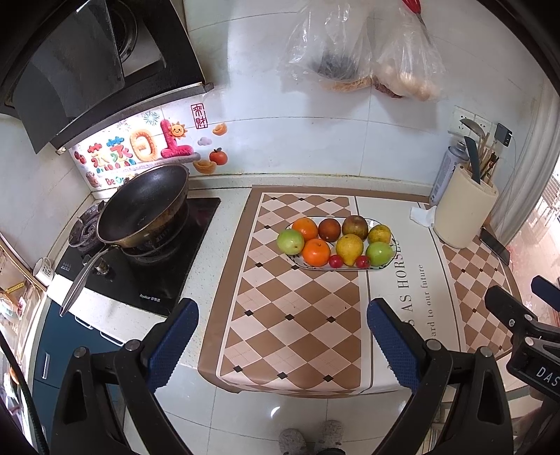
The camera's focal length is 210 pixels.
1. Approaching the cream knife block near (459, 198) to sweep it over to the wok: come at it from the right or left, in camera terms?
Right.
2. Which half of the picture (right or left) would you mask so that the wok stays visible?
Right.
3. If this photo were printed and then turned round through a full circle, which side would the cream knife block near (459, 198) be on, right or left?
Right.
